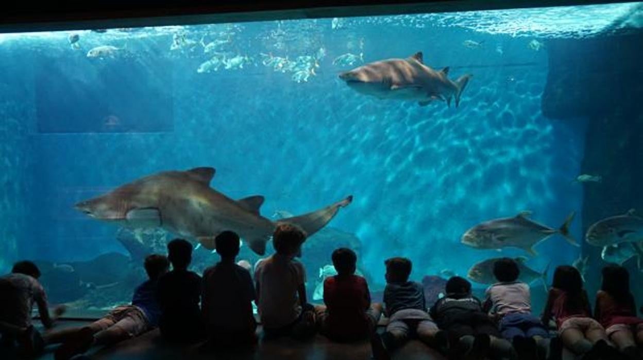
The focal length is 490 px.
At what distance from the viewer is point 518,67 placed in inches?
977

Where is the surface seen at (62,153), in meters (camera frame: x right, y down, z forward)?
(-17.49, -1.79, 33.28)

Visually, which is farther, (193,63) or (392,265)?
(193,63)

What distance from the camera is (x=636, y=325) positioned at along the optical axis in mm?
3260

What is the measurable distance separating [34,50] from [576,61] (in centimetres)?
2759

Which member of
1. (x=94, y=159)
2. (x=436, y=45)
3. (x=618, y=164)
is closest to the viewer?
(x=618, y=164)

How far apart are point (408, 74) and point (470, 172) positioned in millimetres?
15230

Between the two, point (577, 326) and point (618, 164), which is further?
point (618, 164)

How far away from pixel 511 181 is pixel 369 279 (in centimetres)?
779

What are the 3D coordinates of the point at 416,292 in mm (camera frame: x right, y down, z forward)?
(744, 877, 3854)

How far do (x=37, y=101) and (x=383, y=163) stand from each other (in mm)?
17950

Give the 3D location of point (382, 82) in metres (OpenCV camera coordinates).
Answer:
(0.66, -1.06, 5.34)

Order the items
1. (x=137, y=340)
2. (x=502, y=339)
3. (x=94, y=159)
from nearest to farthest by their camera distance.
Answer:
(x=502, y=339) < (x=137, y=340) < (x=94, y=159)

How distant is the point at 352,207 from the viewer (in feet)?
81.3

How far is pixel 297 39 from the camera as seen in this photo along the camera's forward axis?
2266cm

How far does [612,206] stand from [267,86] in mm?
21668

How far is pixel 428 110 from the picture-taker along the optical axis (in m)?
21.6

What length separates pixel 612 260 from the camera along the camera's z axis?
25.9 ft

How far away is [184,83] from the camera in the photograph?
32.1 m

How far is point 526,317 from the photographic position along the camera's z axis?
351cm

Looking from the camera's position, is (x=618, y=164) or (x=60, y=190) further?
(x=60, y=190)

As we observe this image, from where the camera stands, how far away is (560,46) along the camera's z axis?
1422cm

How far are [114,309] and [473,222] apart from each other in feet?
61.4
